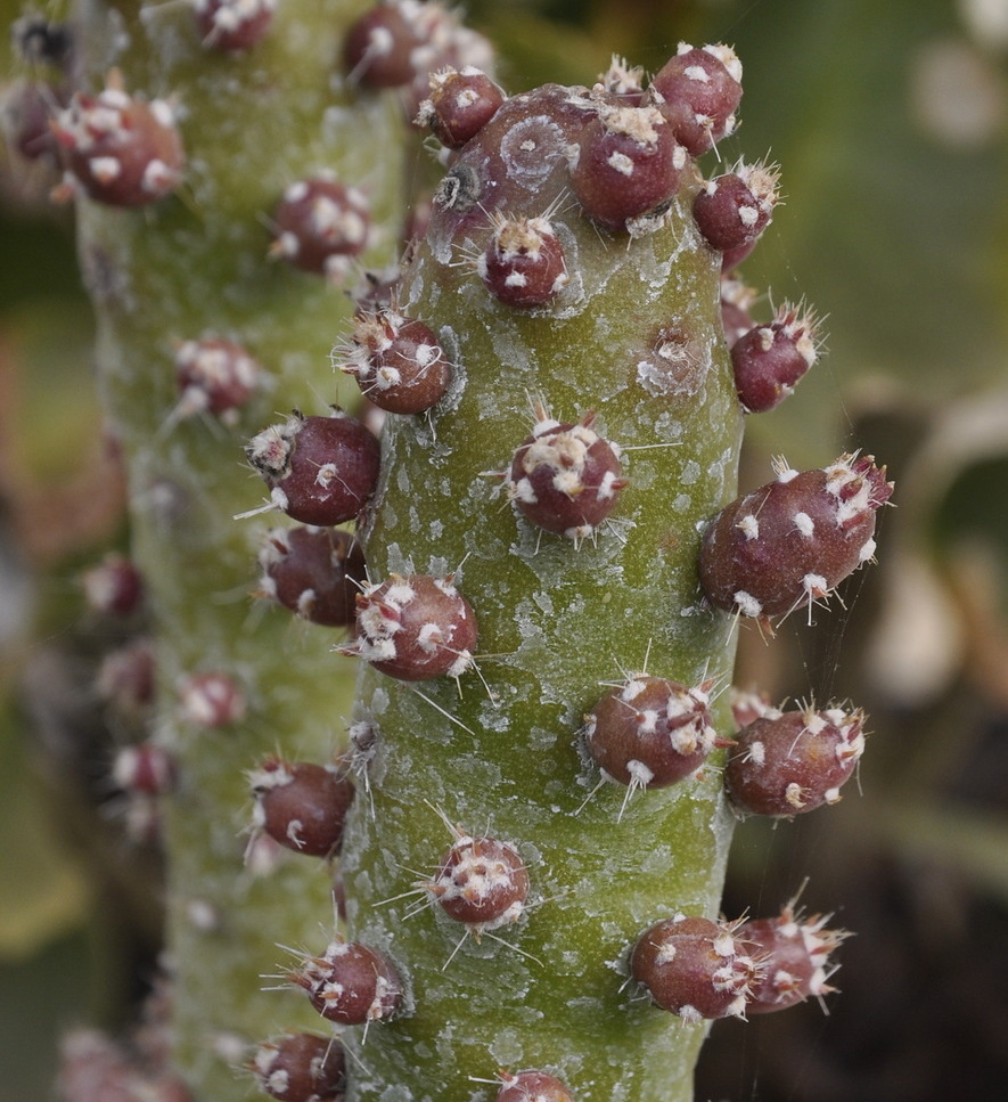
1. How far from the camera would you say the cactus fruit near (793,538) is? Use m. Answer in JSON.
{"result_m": 0.137}
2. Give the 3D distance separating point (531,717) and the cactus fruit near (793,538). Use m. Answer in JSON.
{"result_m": 0.023}
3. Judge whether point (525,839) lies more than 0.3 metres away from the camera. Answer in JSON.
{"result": false}
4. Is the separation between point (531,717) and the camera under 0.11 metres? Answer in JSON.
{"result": false}
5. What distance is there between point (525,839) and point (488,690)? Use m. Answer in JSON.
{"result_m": 0.012}
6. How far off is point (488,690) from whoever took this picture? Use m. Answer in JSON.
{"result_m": 0.143}
